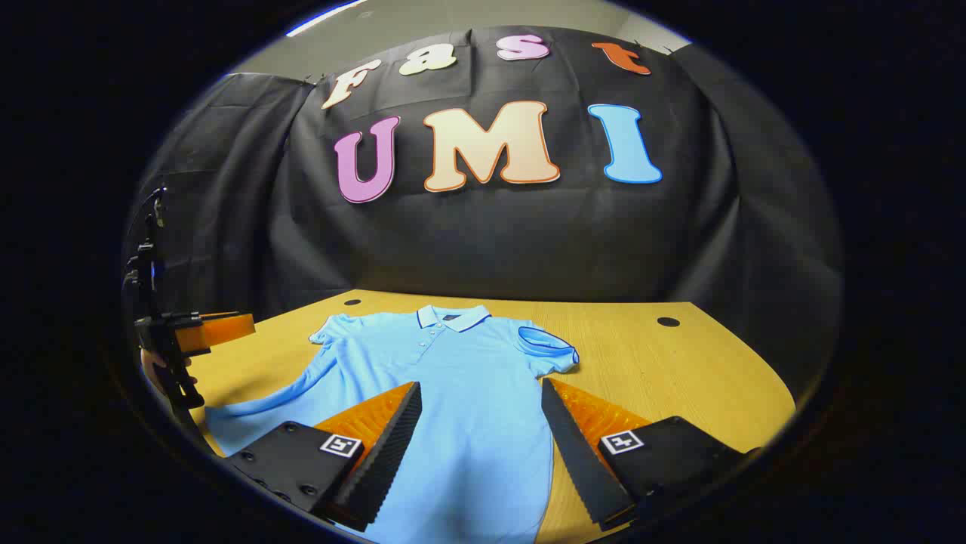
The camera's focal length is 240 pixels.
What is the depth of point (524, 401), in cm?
25.4
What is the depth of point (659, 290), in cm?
54.7
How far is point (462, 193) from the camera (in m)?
0.61
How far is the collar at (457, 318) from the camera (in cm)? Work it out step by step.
Actual size ≈ 15.0 cm
Edges: (417, 318), (484, 318)
Size in pixels = 484 - 417 = 67 px
Depth = focal length × actual size / size in pixels = 240 × 15.0 / 67 = 53.7 cm
